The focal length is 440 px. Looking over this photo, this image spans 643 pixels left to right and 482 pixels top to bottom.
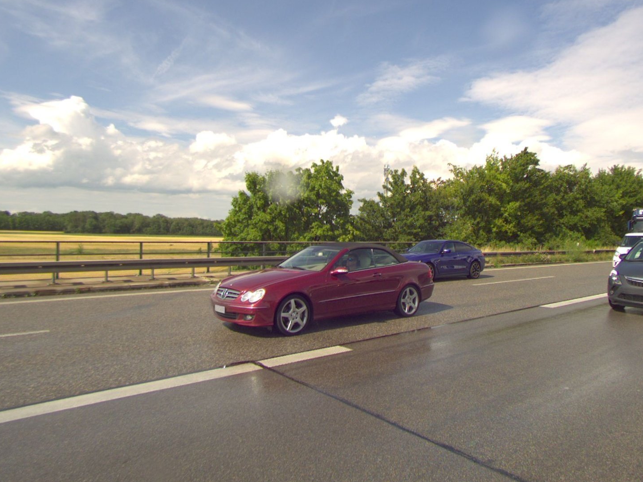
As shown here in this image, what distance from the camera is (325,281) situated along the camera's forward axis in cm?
711

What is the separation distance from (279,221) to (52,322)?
1775 centimetres

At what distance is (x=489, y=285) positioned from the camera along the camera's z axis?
13.8 metres

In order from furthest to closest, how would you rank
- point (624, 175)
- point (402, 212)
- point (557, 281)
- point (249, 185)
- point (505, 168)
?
point (624, 175) > point (505, 168) > point (402, 212) > point (249, 185) > point (557, 281)

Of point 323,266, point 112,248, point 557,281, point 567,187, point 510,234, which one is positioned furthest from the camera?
point 567,187

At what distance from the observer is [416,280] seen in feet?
28.0

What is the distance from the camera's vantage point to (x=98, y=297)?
10.6 metres

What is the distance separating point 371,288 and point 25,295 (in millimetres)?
8974

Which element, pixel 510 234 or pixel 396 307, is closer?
pixel 396 307

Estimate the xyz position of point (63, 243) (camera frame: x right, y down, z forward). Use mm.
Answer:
(-7719, 69, 13408)

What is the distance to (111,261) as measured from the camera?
42.5 feet

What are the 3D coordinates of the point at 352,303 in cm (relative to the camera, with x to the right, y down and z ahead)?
(53, 102, 753)

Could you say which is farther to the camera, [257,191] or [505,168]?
[505,168]

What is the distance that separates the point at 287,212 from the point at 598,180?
145 ft

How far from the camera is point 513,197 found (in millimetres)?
35388

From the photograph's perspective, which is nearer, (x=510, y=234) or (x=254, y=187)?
(x=254, y=187)

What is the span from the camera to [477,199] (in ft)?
117

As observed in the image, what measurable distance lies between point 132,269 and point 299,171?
1576 cm

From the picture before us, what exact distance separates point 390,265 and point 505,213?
1156 inches

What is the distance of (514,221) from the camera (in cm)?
3500

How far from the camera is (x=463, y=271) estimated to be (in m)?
16.2

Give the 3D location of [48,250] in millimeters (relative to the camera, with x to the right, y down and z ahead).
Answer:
(-7967, 255, 13098)

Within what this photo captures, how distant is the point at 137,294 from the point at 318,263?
504 centimetres
